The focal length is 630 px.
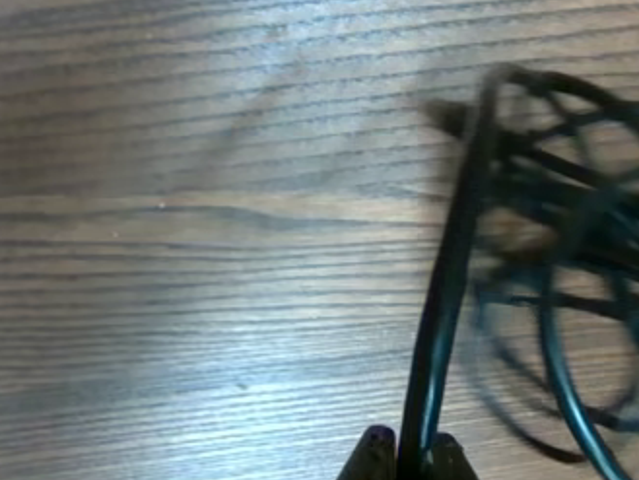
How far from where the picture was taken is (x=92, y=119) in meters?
0.231

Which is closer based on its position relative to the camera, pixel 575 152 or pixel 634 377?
pixel 575 152

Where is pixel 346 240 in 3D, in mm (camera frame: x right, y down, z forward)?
(12, 0, 258)

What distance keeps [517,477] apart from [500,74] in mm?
199

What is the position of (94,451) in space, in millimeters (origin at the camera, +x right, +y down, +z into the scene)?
(-88, 84, 267)

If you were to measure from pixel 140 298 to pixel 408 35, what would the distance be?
0.467ft

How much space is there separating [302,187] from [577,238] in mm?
127

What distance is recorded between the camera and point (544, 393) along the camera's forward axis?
0.297 m

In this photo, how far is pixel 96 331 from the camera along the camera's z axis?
0.830 feet

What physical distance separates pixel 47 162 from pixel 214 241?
0.062 meters

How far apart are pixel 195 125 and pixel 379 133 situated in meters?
0.068

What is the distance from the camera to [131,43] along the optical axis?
226 millimetres

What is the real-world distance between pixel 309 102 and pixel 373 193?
0.044 meters

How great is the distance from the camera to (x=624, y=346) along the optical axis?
0.296m

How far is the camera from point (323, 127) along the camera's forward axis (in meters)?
0.243

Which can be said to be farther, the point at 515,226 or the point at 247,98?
the point at 515,226

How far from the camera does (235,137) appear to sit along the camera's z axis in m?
0.239

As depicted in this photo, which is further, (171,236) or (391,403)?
(391,403)

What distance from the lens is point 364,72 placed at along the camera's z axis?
0.785 feet

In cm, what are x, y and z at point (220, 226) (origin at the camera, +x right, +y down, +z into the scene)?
(-3.6, -0.5, 24.8)

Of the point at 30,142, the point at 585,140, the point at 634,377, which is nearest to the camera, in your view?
the point at 30,142

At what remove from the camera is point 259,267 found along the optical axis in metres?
0.256

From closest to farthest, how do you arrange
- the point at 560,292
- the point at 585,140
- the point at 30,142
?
1. the point at 30,142
2. the point at 585,140
3. the point at 560,292
